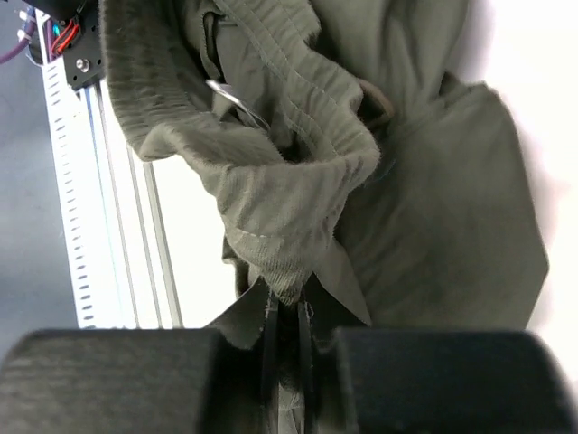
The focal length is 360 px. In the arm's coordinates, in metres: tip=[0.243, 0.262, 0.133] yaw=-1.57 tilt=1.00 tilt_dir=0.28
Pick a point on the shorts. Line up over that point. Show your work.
Shorts: pixel (433, 208)
Going straight down, the gripper lands at: (355, 257)
Error right in the image ≈ 0.056 m
Error up in the image ≈ 0.028 m
Image right, in the arm's axes = (cos(yaw), sin(yaw)) = (cos(-1.57), sin(-1.57)) = (0.001, -1.000)
Image up, in the arm's axes = (-sin(yaw), cos(yaw)) = (1.000, 0.001)
Move = error right × image right + error up × image up = 0.056 × (0.001, -1.000) + 0.028 × (1.000, 0.001) = (0.028, -0.056) m
Goal = tip + move = (0.243, 0.262) + (0.028, -0.056) = (0.271, 0.206) m
Length of the move = √(0.028² + (-0.056)²) = 0.063 m
Lined up to begin with (within 0.02 m)? 0.063 ≥ 0.02, so no
